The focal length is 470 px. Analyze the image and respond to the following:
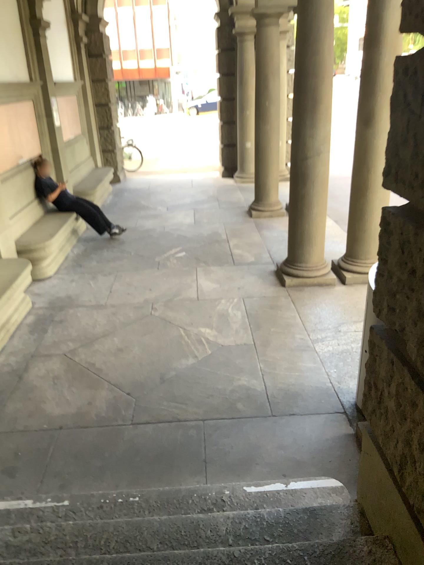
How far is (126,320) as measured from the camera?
469cm

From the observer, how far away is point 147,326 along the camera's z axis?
14.9 ft

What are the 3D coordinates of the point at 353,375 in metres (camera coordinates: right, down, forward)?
(1.11, 0.77, 3.69)

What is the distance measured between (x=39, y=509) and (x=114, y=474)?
53 cm

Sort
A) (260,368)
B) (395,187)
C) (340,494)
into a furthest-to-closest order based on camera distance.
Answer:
(260,368)
(340,494)
(395,187)

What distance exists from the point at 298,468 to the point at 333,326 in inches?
72.5

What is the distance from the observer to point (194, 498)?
2.45 metres

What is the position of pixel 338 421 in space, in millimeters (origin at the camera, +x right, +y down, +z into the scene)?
(860, 986, 3203)

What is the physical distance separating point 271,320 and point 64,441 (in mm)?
2227

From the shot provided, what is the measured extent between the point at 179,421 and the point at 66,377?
3.65ft

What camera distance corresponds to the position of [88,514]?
234cm

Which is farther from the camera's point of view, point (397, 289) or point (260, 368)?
point (260, 368)

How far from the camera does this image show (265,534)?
2.09 m

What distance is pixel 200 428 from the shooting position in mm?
3207

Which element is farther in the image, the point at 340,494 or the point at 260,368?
the point at 260,368

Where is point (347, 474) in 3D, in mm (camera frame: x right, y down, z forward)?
(790, 1154, 2748)

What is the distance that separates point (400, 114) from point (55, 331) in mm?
3809

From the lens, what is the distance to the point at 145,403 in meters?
3.47

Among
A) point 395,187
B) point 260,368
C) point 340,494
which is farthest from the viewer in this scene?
point 260,368

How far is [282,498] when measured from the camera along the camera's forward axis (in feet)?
7.89

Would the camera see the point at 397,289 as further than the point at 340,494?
No

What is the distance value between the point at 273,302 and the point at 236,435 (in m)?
2.00

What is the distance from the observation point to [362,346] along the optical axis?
328 cm
